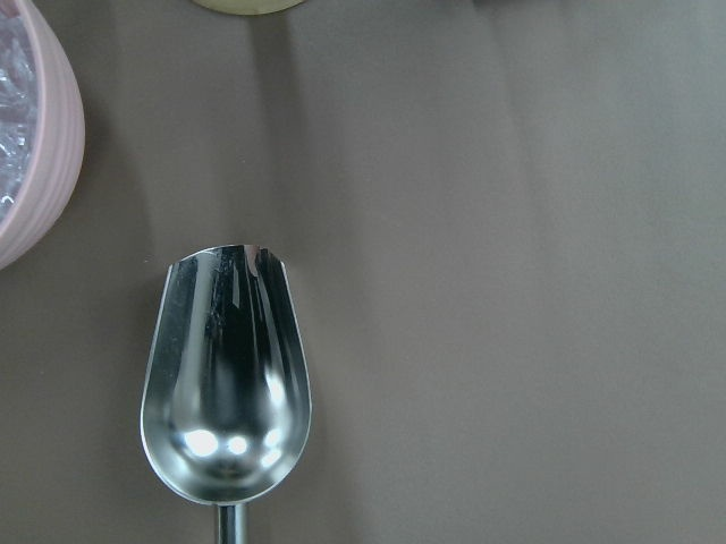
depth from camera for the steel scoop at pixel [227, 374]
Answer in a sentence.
The steel scoop at pixel [227, 374] sits 306 millimeters from the camera.
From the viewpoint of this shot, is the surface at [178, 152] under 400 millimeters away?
Yes.
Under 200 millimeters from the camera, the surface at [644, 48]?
No.
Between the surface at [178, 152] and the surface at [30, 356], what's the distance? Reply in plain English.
Straight-line distance, the surface at [178, 152] to the surface at [30, 356]: 164 millimeters.
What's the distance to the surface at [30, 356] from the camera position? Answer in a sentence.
Along the camera's viewing axis, the surface at [30, 356] is 340 millimeters out.
